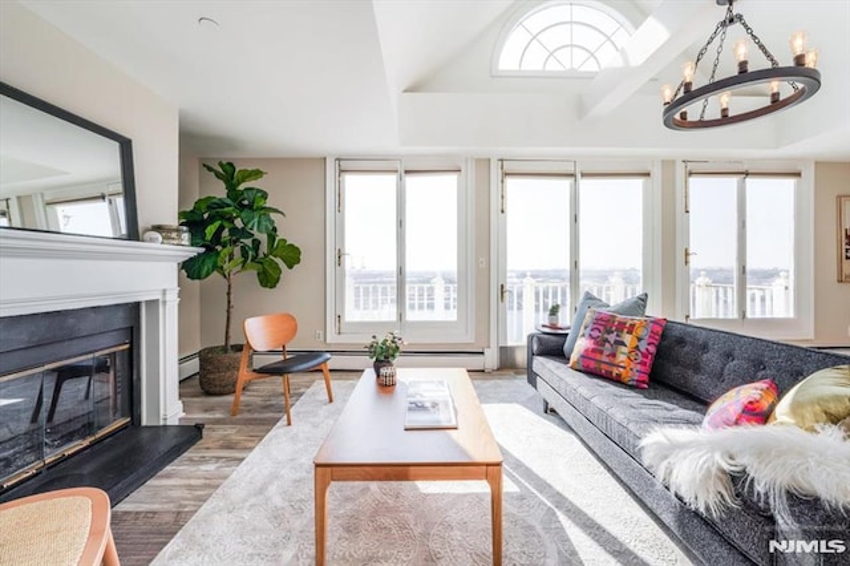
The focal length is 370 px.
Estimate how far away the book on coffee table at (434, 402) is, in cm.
182.8
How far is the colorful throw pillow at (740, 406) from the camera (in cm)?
145.2
